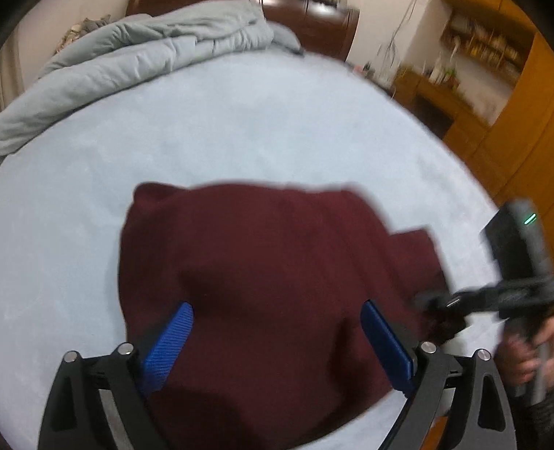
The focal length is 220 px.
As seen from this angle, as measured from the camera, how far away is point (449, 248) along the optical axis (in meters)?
0.304

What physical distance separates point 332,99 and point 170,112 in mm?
496

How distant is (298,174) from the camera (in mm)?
322

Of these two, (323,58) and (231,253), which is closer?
(231,253)

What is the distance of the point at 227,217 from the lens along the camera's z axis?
0.423ft

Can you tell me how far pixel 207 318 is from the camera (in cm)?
11.0

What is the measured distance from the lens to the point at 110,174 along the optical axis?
230 mm

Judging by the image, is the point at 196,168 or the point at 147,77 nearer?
the point at 196,168

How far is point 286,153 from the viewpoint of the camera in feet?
1.151

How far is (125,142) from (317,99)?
0.532m

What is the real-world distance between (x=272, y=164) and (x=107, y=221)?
231 millimetres

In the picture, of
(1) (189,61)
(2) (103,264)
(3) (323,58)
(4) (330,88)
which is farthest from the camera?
(3) (323,58)

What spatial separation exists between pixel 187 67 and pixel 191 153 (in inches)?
23.02

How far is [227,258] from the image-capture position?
11.7 cm

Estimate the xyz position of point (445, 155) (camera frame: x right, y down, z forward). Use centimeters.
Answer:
(61.1, -26.6, 62.3)

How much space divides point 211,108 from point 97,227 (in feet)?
1.098

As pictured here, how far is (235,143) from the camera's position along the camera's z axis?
0.335 m

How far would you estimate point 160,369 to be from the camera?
2.38 inches

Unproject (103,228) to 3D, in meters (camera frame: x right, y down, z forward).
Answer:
(-0.180, 0.000, 0.183)

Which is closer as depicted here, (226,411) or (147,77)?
(226,411)

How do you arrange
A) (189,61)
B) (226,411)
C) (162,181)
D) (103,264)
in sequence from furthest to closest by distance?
1. (189,61)
2. (162,181)
3. (103,264)
4. (226,411)

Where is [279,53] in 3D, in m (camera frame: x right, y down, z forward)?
(0.016, -0.943, 0.970)

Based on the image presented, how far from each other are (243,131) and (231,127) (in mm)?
26
